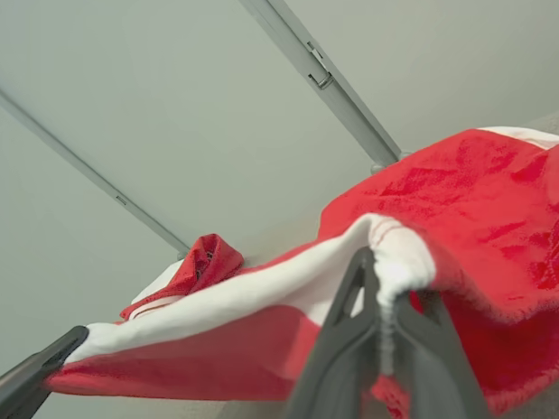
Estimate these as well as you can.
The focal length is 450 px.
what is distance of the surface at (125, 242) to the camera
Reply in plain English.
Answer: Estimated at 1.44 m.
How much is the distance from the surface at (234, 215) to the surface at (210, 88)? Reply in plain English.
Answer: Best guess: 0.41 m.
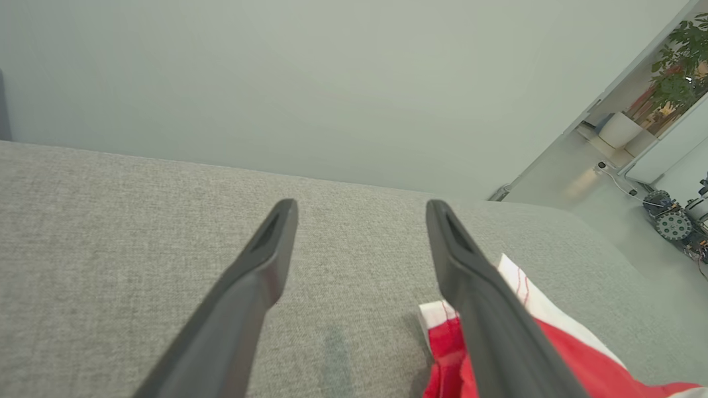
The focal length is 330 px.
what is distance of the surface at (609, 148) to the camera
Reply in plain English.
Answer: Estimated at 3.46 m.
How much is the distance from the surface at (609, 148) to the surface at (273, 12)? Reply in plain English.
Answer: Best guess: 4.24 m.
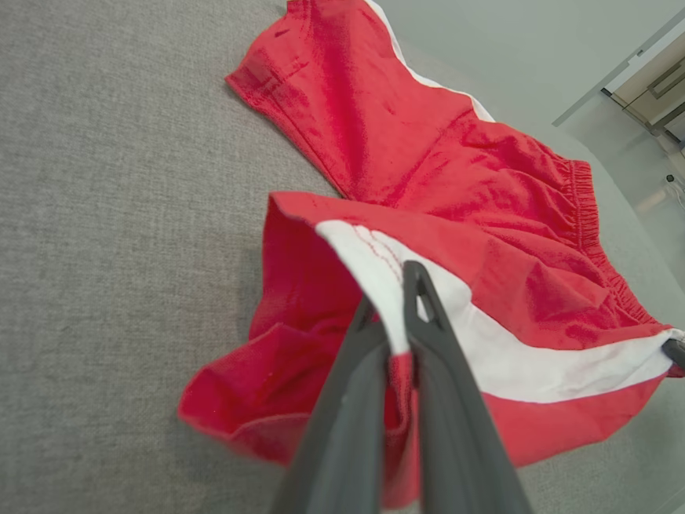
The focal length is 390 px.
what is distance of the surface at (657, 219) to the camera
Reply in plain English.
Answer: Estimated at 2.08 m.
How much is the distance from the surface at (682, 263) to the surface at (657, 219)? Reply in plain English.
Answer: Best guess: 0.34 m.
